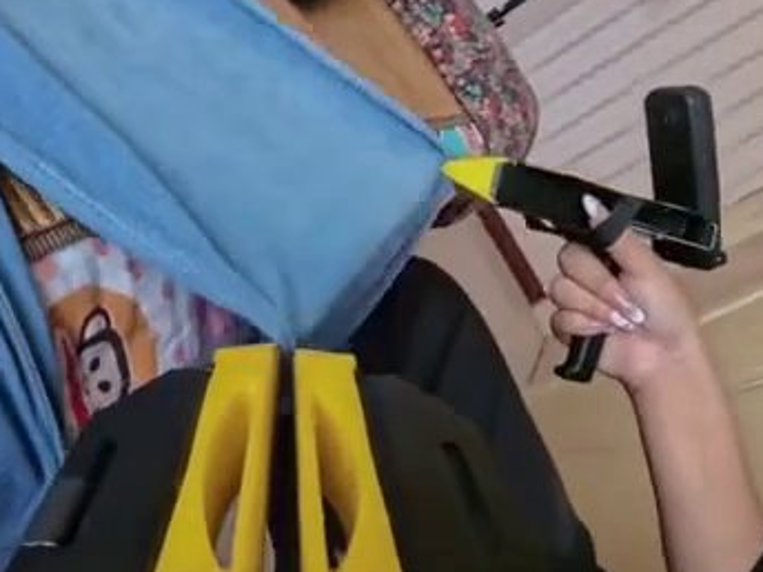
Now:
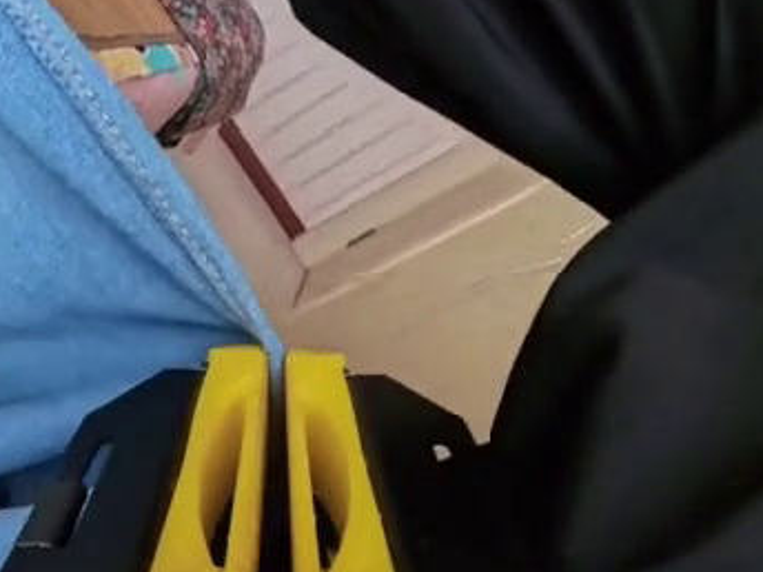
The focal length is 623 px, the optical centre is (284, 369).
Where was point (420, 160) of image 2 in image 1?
hidden
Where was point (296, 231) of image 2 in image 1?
[536, 297]
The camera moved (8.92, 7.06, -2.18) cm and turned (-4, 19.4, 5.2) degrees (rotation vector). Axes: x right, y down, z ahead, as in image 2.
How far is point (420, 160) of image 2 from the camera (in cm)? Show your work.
In image 1: hidden, so can't triangulate
Depth ≈ 256.7 cm
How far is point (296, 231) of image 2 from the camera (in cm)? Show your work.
In image 1: (536, 297)
Lens distortion: too large to triangulate
Depth ≈ 266.5 cm
